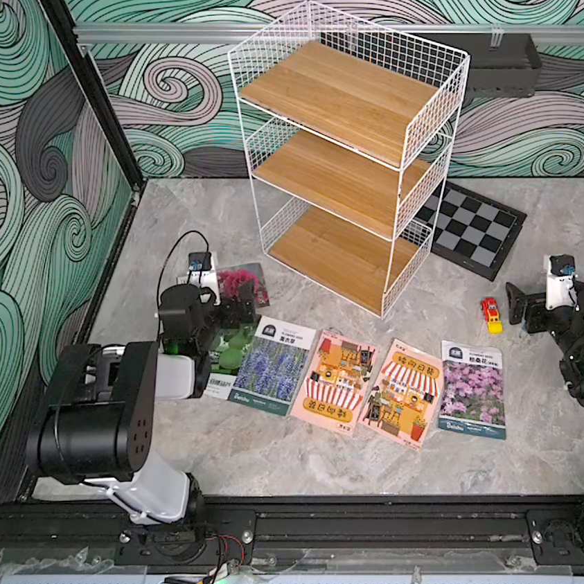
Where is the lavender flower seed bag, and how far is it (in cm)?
(271, 369), 92.5 cm
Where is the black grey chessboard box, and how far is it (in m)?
(476, 234), 1.094 m
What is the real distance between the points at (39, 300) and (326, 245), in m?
0.550
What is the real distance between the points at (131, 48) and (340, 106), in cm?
52.4
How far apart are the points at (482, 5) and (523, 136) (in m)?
0.359
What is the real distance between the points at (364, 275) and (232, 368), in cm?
31.6
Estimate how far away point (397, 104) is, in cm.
77.3
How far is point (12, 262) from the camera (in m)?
0.831
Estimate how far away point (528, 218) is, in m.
1.148
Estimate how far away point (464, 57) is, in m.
0.740
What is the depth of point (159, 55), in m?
1.030
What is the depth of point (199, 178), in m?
1.265
